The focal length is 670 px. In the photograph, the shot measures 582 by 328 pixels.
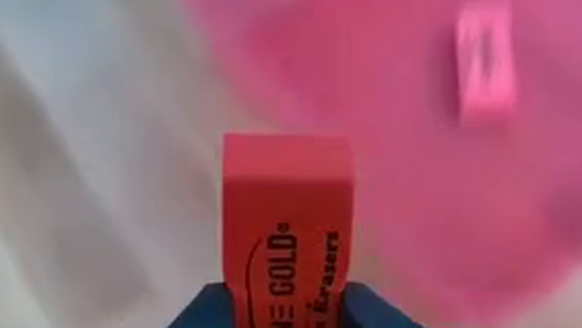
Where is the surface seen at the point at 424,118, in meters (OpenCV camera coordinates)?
(0.055, -0.019, 0.289)

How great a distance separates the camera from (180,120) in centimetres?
29.7

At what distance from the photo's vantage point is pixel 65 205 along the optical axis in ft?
0.926

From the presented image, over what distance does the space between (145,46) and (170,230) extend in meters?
0.096

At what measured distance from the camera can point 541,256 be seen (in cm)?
26.0

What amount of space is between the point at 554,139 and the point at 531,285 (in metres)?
0.063

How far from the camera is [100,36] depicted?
32.2 cm

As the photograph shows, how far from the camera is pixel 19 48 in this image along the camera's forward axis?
12.69 inches

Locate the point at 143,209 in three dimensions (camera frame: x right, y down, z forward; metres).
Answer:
(-0.063, 0.019, 0.279)

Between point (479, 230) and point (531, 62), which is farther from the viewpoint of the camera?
point (531, 62)

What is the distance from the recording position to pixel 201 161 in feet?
0.941

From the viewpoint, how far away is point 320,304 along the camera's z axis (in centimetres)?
9.8

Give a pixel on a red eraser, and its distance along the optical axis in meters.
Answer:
(285, 285), 0.097 meters

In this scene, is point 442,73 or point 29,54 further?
point 29,54

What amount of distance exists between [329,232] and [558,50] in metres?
0.237

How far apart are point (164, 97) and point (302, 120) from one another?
0.064m

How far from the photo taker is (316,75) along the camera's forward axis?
0.303 m
